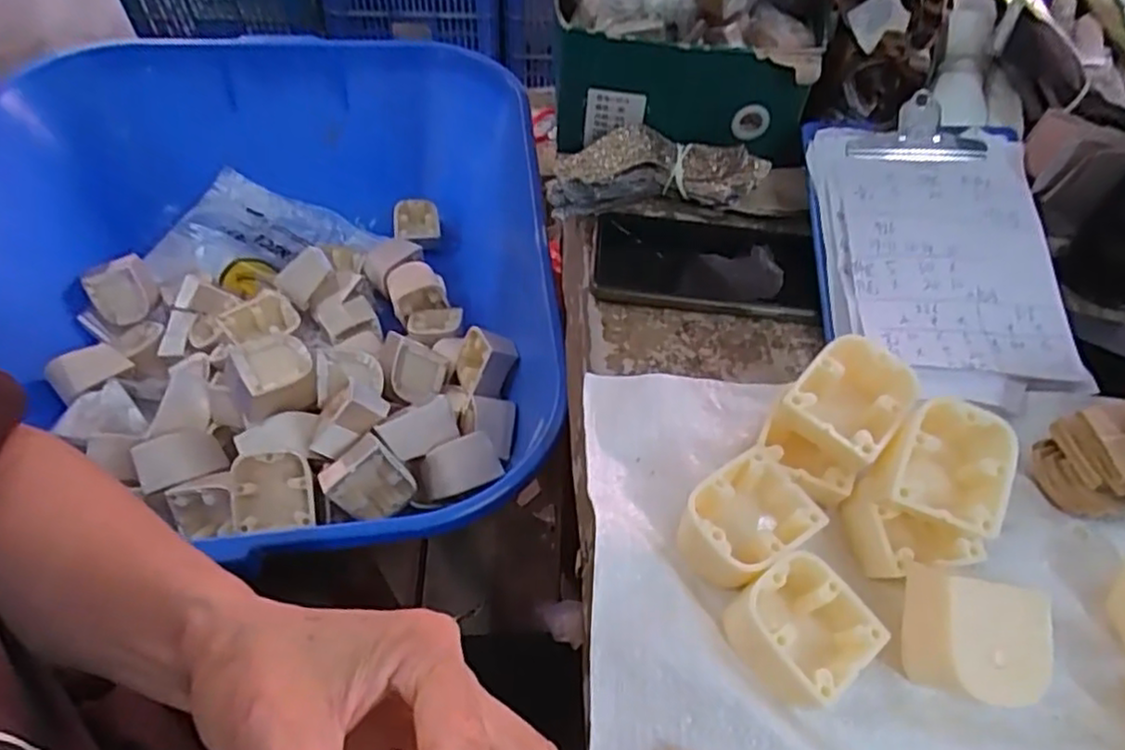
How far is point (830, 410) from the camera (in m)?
0.327
